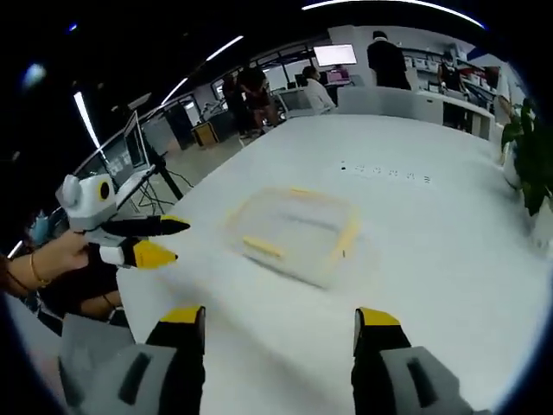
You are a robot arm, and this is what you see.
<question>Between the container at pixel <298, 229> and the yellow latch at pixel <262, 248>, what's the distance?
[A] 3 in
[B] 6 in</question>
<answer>A</answer>
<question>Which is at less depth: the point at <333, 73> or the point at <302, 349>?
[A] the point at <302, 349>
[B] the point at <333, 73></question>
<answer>A</answer>
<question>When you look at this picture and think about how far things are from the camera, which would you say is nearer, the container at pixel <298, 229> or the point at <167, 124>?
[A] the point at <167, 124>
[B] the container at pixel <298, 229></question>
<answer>B</answer>
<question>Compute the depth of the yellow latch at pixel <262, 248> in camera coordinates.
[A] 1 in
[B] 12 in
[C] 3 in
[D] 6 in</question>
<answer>B</answer>
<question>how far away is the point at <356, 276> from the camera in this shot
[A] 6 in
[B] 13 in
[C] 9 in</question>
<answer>C</answer>
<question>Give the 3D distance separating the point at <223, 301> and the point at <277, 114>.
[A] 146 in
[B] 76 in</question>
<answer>A</answer>
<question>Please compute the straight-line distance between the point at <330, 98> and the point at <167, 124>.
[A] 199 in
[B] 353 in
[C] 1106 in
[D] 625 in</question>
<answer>A</answer>
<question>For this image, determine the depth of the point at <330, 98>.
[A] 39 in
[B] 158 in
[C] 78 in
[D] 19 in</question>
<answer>C</answer>
